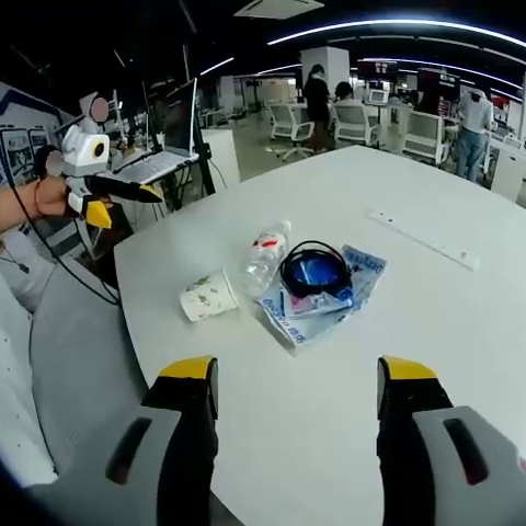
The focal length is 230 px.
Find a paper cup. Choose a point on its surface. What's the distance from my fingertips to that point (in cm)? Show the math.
Where the fingertips would meet: at (312, 349), depth ≈ 12.8 cm
Paper cup: at (207, 294), depth ≈ 31.9 cm
Forward = object depth - fingertip depth = 31.9 - 12.8 = 19.1 cm
Right of the fingertips ≈ -13.6 cm
Down from the fingertips ≈ 0.2 cm
Distance = √(forward² + right² + down²) = √(19.1² + (-13.6)² + 0.2²) = 23.4 cm
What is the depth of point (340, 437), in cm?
20.1
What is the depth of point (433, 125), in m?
1.822
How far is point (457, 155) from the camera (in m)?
2.019
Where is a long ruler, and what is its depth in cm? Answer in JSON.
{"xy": [423, 238], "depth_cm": 46.6}
